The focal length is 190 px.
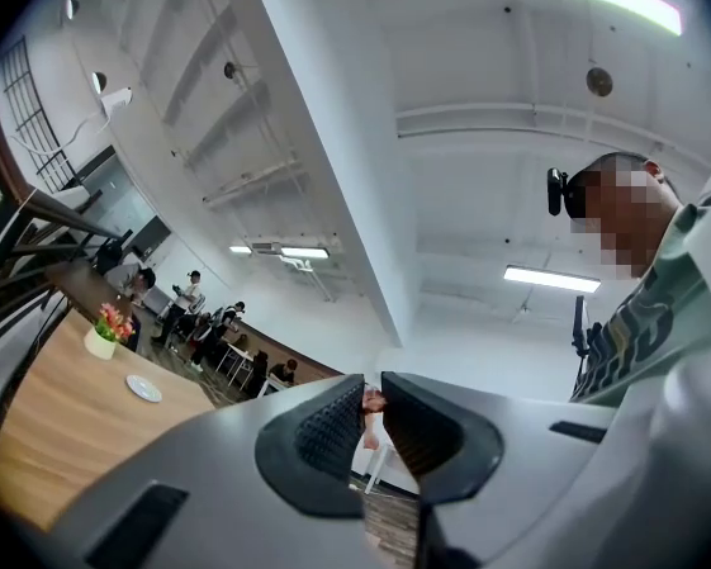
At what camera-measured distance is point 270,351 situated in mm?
4214

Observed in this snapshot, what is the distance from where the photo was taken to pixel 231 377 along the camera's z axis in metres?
4.03

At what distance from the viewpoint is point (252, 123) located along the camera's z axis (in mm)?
2389

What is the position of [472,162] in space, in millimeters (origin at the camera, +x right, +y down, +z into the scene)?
(1234, -1307, 1624)

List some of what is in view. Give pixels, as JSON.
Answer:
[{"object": "shrimp", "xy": [371, 402]}]

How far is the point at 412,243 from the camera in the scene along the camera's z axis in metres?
2.52

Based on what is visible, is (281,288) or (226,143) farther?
(281,288)

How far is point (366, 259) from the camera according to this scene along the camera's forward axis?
5.177ft

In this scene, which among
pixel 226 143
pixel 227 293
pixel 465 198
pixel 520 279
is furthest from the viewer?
pixel 227 293

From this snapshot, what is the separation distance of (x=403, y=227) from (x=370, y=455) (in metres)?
3.19

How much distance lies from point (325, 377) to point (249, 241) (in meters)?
4.25

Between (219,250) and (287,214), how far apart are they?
3.44 m

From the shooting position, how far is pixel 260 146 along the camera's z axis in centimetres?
269.5

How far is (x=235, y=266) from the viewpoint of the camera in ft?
19.48

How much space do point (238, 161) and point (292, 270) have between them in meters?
2.84

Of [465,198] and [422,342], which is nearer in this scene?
[465,198]

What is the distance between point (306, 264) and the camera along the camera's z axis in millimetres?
3603

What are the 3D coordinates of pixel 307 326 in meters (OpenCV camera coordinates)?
(-1.076, 0.935, 4.201)
